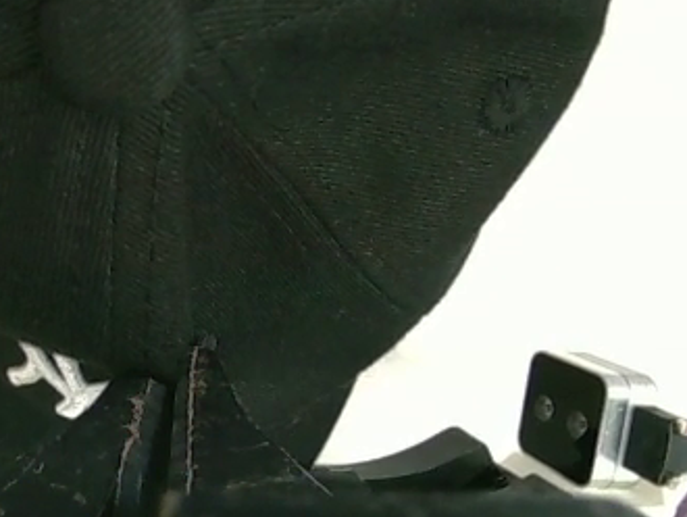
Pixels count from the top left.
[request] If I'm looking through this camera, how far away is the point at (531,426) (cm)? Leave out the unit.
[reply] 32.2
[request] Which has the larger depth value, the point at (159,190) or the point at (409,159)?
[reply] point at (409,159)
[request] which is nearer, the point at (565,305) or the point at (606,442)
[reply] point at (606,442)
[request] How far is the point at (340,509) from where the picture was taken (cm)? Leave out the unit.
[reply] 3.4
[request] Give me the depth of the point at (7,338). Measure in cm. Leave out the unit.
[reply] 13.3
[request] Distance of the point at (7,338) relative to the point at (159,190) (cm)? Leave out the unit.
[reply] 4.1
